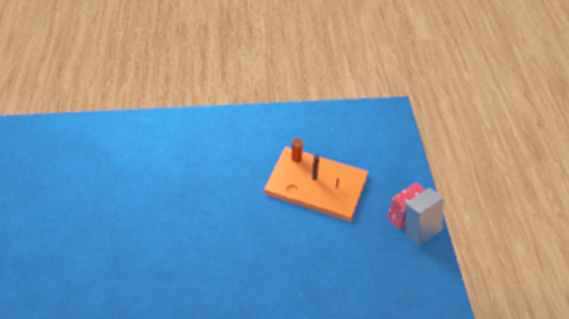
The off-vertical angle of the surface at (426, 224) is 13 deg.
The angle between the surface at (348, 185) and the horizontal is 0 deg.
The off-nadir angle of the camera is 39 deg.
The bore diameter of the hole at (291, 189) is 0.02 m.
